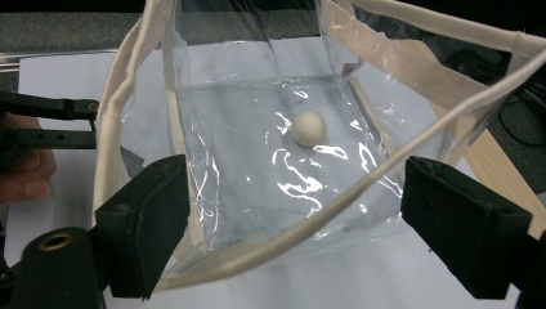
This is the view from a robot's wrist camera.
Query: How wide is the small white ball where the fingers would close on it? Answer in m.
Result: 0.040 metres
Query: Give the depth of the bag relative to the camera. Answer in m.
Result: 0.229 metres
